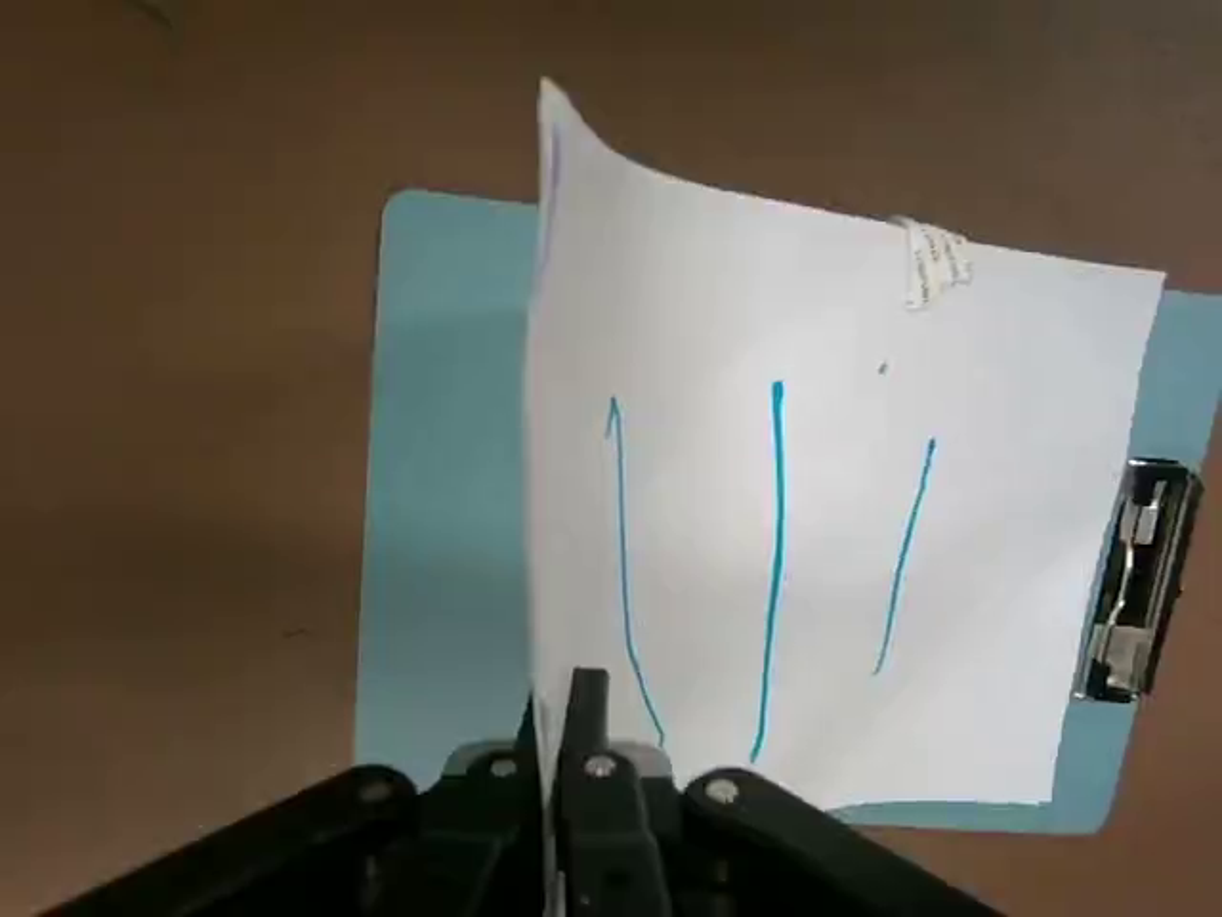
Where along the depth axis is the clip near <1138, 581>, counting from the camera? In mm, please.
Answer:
287 millimetres.
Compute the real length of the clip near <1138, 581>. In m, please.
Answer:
0.099 metres.
